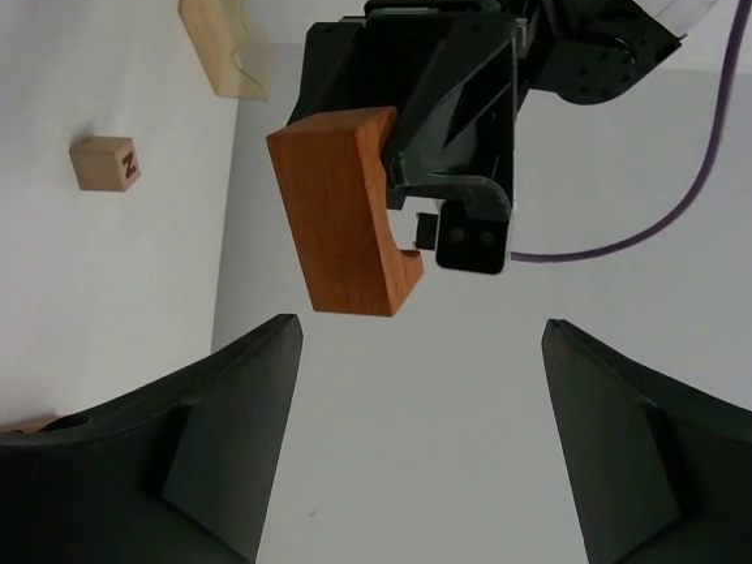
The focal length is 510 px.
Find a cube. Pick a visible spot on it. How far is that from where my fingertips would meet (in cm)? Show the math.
Where the fingertips would meet: at (416, 332), depth ≈ 14.9 cm
Cube: at (106, 163), depth ≈ 34.5 cm
Ahead = object depth - fingertip depth = 34.5 - 14.9 = 19.6 cm
Right of the fingertips ≈ -21.5 cm
Down from the fingertips ≈ -8.6 cm
Distance = sqrt(ahead^2 + right^2 + down^2) = sqrt(19.6^2 + (-21.5)^2 + (-8.6)^2) = 30.3 cm
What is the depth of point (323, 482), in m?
0.706
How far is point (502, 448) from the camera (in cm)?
74.1
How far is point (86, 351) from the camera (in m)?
0.362
